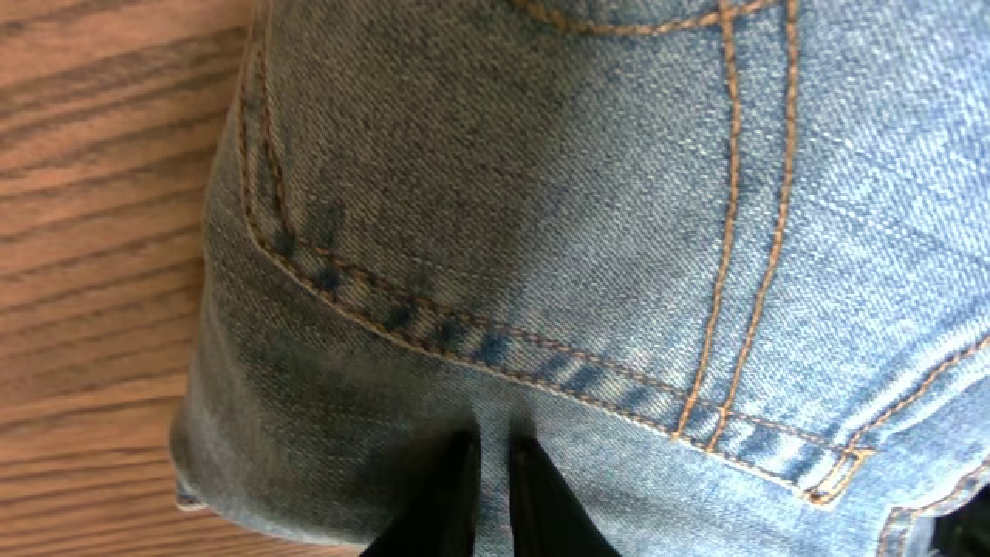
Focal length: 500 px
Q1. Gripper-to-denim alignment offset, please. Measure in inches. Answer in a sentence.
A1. That's 0.8 inches to the right and 1.6 inches up.

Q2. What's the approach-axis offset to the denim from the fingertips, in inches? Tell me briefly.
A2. Around 0.7 inches to go.

